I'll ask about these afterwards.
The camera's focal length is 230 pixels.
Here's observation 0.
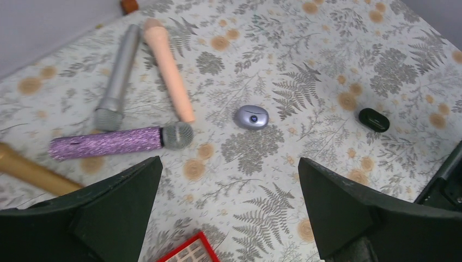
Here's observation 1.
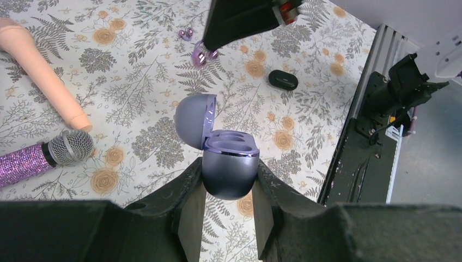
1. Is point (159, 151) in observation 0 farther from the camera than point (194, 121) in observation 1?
Yes
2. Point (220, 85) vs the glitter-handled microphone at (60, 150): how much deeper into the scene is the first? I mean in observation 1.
Roughly 15.7 cm
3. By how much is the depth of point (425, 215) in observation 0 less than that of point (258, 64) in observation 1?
47.0 cm
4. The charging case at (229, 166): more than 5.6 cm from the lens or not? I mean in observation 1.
Yes
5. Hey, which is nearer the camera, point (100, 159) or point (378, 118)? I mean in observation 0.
Point (100, 159)
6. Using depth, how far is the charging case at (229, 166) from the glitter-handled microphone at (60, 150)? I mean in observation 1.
Roughly 32.9 cm
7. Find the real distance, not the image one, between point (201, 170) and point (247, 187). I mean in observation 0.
Roughly 9.1 cm
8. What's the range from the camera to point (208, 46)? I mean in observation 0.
Roughly 52.3 cm
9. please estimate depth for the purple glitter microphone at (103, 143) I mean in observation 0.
Roughly 39.7 cm
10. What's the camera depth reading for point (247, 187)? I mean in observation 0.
Roughly 43.8 cm
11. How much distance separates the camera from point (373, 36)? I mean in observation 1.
Roughly 66.7 cm
